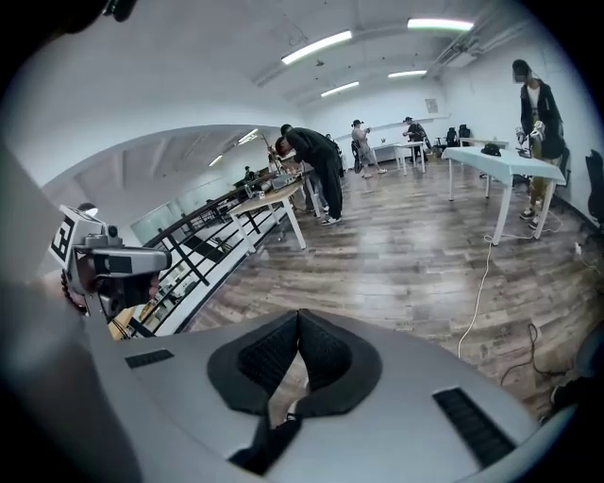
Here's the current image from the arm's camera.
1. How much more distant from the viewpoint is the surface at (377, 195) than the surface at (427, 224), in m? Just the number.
1.14
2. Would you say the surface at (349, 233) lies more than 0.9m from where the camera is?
yes
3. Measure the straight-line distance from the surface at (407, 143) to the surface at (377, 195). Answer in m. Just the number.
1.95
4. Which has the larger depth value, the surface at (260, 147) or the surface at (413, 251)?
surface at (260, 147)
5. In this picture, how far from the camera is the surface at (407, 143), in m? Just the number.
2.65
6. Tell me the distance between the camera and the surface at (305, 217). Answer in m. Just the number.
2.76
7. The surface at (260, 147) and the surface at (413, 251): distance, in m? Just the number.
6.14
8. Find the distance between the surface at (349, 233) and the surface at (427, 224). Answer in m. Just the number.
0.96
